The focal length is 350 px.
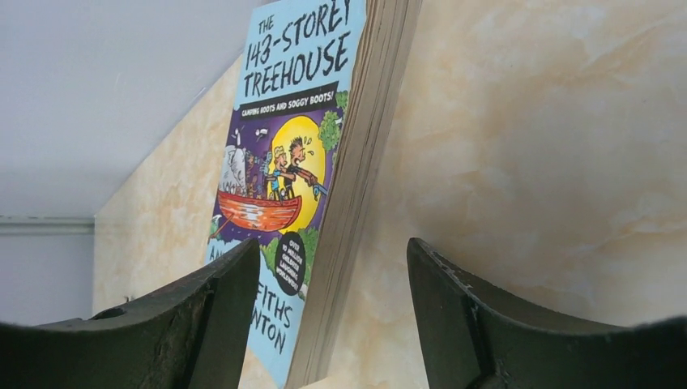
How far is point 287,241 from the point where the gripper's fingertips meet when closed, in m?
0.039

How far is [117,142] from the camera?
0.412 m

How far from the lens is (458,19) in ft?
0.474

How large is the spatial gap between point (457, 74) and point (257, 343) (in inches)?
6.53

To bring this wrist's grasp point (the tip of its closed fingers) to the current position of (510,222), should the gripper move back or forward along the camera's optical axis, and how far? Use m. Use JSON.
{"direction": "back", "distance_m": 0.025}

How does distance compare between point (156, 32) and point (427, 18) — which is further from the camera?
point (156, 32)

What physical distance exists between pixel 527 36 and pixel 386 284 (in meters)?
0.116

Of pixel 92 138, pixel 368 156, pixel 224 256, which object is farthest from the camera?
pixel 92 138

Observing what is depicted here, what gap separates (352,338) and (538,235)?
102 mm

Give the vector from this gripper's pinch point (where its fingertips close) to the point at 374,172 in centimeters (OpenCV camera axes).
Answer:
(1.9, -3.2, 2.1)

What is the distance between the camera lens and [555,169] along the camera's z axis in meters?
0.115

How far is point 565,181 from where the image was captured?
4.45 inches

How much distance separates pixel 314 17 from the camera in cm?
17.7

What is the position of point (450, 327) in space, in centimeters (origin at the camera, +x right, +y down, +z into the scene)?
(2.8, 3.5, 9.3)

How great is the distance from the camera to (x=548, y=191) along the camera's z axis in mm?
116

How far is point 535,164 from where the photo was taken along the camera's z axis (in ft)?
0.393

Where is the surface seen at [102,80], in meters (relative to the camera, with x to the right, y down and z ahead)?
(-0.207, -0.100, 0.297)

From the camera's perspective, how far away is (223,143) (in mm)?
297

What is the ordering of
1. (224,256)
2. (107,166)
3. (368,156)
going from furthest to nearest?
1. (107,166)
2. (368,156)
3. (224,256)

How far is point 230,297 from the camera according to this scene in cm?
10.6

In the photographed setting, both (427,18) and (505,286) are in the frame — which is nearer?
(505,286)

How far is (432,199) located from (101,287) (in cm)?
68.4

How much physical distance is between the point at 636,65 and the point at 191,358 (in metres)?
0.144

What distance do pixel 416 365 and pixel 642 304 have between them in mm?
84

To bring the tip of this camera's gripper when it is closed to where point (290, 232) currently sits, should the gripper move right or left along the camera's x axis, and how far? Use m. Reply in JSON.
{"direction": "left", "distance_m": 0.023}

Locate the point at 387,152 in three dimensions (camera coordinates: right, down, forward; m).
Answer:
(0.021, -0.021, 0.167)
